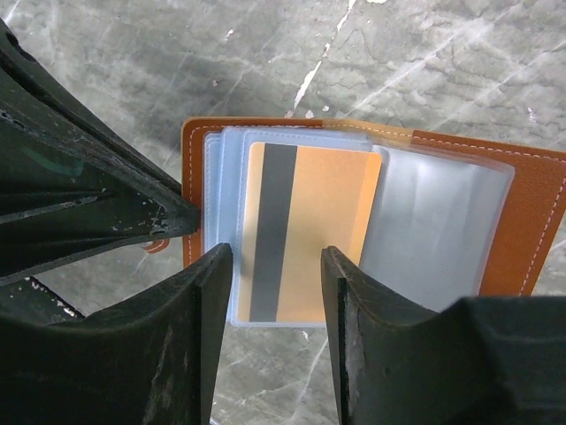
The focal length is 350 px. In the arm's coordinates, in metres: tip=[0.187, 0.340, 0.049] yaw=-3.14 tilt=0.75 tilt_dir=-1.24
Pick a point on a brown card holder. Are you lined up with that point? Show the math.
Brown card holder: at (535, 203)
Where the gripper would land if lowered straight down: (282, 249)
Error right in the image: about 0.095 m
Error up in the image: about 0.024 m
Image right, in the arm's axes = (cos(yaw), sin(yaw)) = (cos(-3.14), sin(-3.14)) = (-1.000, -0.002)
Image up, in the arm's axes = (-sin(yaw), cos(yaw)) = (0.002, -1.000)
Move = error right * image right + error up * image up = 0.095 * (-1.000, -0.002) + 0.024 * (0.002, -1.000) = (-0.095, -0.024) m
Target = tip + move = (0.187, 0.340) + (-0.095, -0.024) = (0.092, 0.316) m
Length of the move = sqrt((-0.095)^2 + (-0.024)^2) = 0.098 m
Lined up (within 0.02 m)? 0.098 >= 0.02, so no
